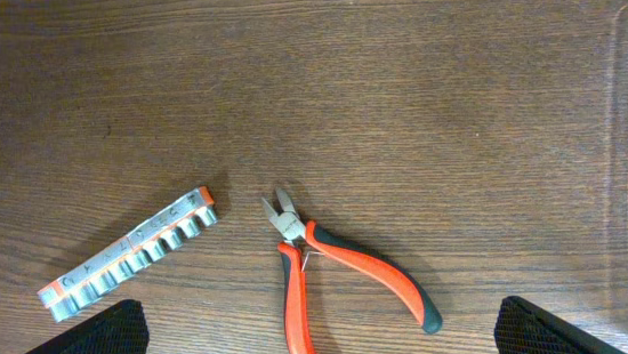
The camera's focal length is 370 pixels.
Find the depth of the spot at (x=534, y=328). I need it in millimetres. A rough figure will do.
Its depth is about 77mm.
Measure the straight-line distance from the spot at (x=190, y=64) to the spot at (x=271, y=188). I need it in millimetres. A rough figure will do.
It's about 99mm.
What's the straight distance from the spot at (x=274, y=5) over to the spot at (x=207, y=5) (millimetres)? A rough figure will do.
That's roughly 47mm.
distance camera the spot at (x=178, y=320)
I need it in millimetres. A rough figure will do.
217mm.
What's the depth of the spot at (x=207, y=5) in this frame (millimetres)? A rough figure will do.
Estimated at 245mm.
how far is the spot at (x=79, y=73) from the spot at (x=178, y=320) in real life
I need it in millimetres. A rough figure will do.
182mm or so.
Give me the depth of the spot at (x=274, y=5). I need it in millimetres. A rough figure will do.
Somewhere near 233mm.
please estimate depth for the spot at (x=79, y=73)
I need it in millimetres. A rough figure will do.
It's 262mm away.
